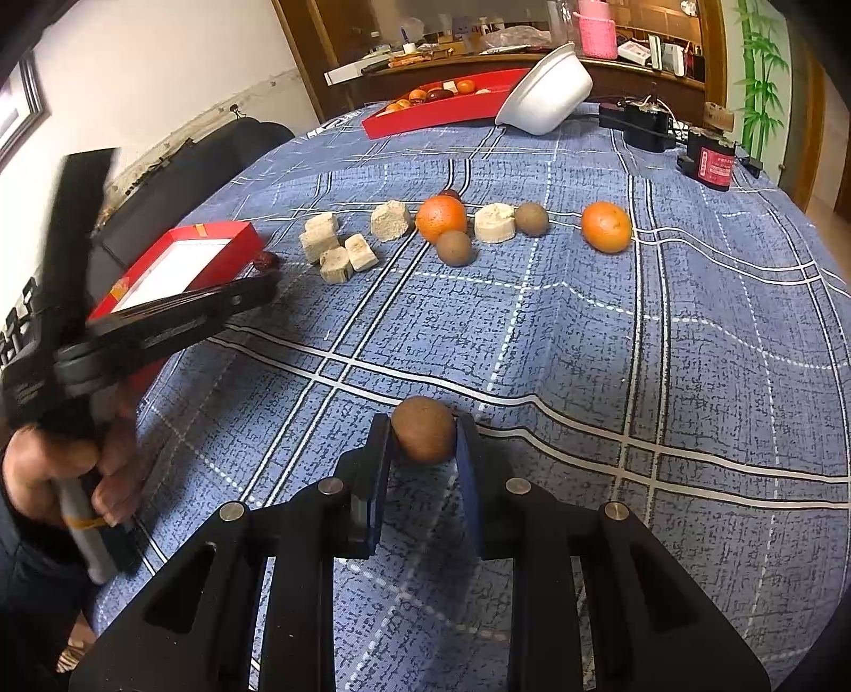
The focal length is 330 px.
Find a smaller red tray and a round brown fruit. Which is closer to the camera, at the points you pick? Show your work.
Smaller red tray: pixel (471, 106), depth ≈ 33.7 cm
Round brown fruit: pixel (424, 423), depth ≈ 10.6 cm
Comparison: 10.6 < 33.7
Closer: round brown fruit
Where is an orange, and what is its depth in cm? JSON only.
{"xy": [607, 227], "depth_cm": 15.8}
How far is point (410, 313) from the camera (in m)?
0.177
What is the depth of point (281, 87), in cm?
111.9
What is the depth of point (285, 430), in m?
0.148
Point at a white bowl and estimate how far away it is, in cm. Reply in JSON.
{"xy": [557, 85], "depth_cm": 22.9}
